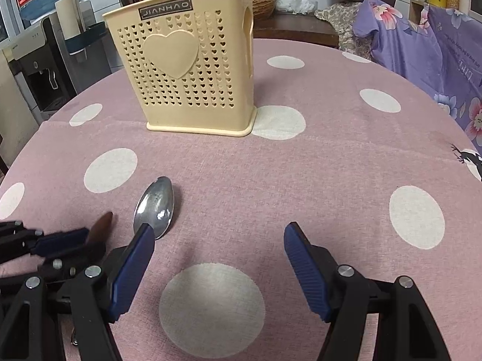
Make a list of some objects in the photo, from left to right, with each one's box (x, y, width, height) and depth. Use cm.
1. black water dispenser: [4, 13, 107, 110], 64.1 cm
2. silver metal spoon: [133, 176, 42, 64], 16.8 cm

